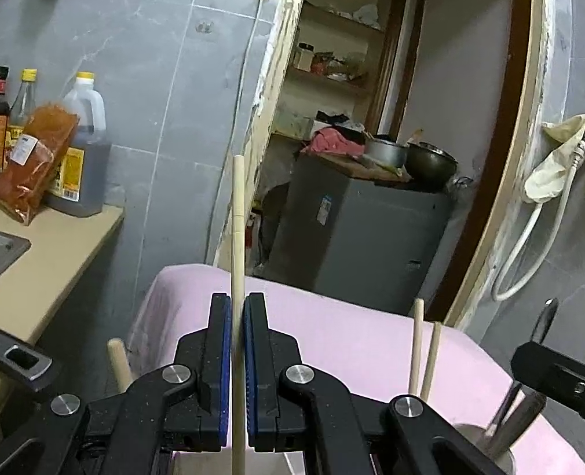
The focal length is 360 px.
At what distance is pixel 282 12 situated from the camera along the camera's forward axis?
0.589m

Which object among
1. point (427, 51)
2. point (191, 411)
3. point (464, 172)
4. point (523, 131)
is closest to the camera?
point (191, 411)

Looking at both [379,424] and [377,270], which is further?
[377,270]

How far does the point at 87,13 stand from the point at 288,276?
1.200 m

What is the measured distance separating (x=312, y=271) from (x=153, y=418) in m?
1.214

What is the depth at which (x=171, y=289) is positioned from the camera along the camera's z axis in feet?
1.499

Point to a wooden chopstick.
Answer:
(238, 223)

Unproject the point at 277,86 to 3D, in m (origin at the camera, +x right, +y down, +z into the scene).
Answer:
(-0.023, -0.293, 0.649)

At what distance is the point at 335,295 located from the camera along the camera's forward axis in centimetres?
127.3

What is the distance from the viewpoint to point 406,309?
1409mm

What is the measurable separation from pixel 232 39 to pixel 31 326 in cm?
57.5

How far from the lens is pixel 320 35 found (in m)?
1.838

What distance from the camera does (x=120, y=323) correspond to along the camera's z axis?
74.0 cm

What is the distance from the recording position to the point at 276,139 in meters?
1.956

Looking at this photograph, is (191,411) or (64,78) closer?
(191,411)

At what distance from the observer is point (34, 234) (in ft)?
1.424

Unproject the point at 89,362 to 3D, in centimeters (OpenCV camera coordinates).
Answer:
(-50.0, 33.1, 75.7)

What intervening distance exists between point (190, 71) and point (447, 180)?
1054 mm
